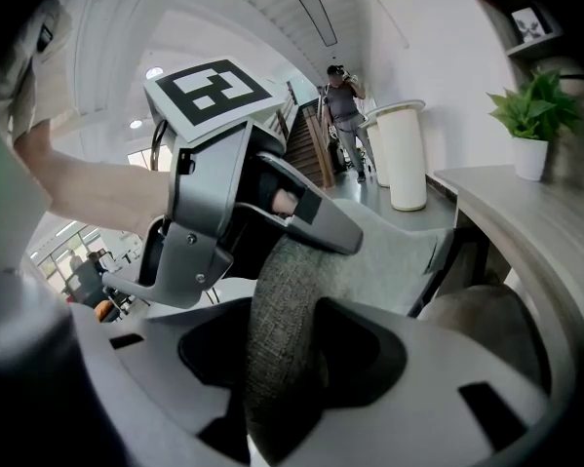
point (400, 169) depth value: 0.8 metres
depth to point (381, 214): 1.0 metres
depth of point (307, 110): 1.8 metres
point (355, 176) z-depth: 2.5 metres
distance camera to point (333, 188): 2.2 metres
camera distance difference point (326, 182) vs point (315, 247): 2.2 metres
